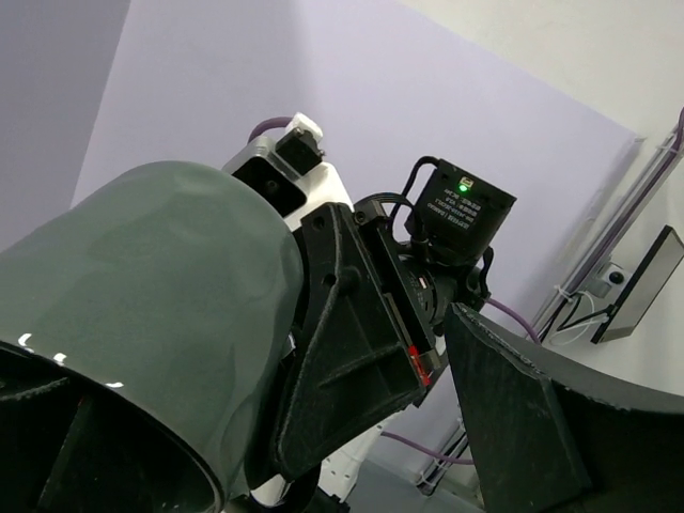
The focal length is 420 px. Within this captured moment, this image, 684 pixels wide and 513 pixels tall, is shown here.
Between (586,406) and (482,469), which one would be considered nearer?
(586,406)

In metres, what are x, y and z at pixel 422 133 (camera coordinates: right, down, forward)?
(0.165, -0.253, 0.836)

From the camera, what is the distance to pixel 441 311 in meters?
0.28

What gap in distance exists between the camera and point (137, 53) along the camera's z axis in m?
0.84

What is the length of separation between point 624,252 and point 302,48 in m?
0.80

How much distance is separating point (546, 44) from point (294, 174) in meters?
0.81

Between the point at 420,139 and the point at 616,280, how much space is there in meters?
0.46

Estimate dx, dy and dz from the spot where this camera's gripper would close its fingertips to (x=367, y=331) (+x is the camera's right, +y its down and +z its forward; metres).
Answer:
(0.018, 0.015, 0.040)

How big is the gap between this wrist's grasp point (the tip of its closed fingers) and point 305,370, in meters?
0.03

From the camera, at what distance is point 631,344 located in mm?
936

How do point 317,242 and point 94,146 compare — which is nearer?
point 317,242

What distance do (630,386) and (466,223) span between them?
18.6 cm

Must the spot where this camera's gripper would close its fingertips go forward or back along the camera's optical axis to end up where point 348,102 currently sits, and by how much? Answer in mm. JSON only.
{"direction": "forward", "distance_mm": 682}

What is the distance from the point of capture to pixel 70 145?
0.86 m

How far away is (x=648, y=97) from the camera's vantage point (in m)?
0.82

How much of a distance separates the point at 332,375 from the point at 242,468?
48 millimetres

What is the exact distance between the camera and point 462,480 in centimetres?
100.7

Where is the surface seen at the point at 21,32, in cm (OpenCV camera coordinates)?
(-50.4, -35.8, 65.6)

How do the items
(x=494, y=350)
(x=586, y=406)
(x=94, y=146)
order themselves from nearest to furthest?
(x=586, y=406) < (x=494, y=350) < (x=94, y=146)

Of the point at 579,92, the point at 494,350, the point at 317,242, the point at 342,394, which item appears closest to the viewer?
the point at 494,350

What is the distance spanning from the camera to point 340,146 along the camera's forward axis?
2.794 feet

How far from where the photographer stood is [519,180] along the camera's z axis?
0.85 meters

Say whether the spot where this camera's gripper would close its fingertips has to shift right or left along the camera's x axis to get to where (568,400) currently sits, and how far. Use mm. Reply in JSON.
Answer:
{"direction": "right", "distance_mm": 44}

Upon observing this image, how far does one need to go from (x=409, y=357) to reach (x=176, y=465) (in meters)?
0.11

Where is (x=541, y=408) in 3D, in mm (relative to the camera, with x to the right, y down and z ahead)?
(38, 28, 78)

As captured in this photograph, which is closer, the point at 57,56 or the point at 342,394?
the point at 342,394

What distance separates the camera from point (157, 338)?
0.337 ft
